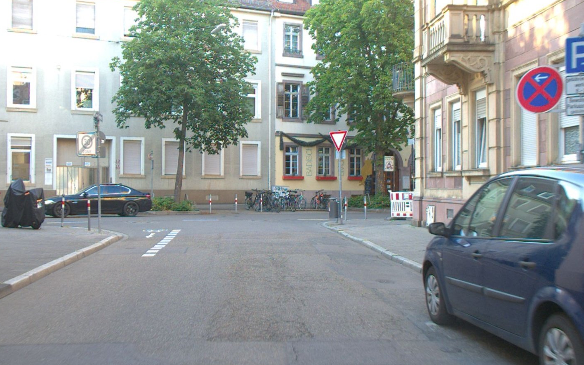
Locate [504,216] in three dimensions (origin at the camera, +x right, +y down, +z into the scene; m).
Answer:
(1.83, 0.28, 5.85)

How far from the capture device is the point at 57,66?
36.8 m

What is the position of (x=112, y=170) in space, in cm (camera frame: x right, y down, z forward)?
(-1053, -66, 3862)

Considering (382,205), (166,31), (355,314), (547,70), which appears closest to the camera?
(355,314)

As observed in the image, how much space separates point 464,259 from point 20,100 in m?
42.3

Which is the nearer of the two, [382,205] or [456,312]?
[456,312]

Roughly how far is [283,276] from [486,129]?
8.33 meters

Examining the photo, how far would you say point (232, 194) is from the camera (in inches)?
1637

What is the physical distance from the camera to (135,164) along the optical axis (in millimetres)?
38919

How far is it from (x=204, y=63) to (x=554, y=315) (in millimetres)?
33407

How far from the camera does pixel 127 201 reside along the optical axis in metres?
29.0

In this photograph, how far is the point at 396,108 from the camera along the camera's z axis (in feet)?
134

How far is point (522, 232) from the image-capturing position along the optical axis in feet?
18.0

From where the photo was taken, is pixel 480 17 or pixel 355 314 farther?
pixel 480 17

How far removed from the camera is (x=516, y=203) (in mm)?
5768

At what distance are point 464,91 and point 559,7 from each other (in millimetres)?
4395

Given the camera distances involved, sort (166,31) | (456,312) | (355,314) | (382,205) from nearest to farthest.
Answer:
(456,312)
(355,314)
(166,31)
(382,205)

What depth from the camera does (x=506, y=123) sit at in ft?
48.8

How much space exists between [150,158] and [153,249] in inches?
721

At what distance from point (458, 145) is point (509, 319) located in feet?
45.6

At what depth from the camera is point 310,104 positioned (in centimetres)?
4032

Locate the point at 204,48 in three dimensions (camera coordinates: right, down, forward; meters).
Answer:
(-4.71, -6.88, 35.51)

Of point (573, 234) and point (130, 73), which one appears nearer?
point (573, 234)
